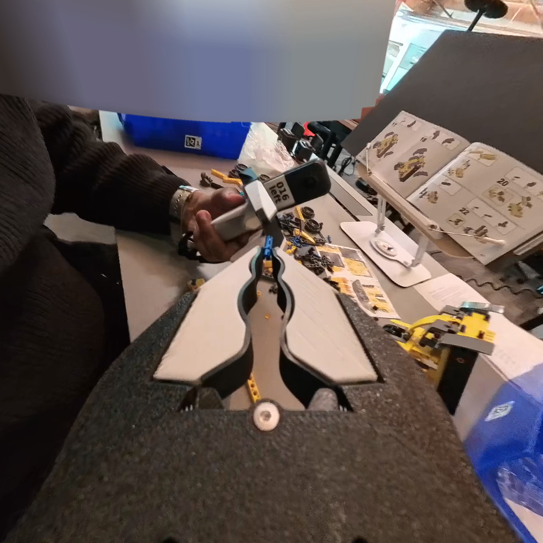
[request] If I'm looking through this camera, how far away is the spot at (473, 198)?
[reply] 0.366 m
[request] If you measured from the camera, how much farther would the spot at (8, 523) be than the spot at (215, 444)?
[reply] 0.143 m
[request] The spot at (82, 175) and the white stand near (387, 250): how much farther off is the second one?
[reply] 0.257 m
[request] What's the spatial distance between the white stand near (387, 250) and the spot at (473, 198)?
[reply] 0.217 m
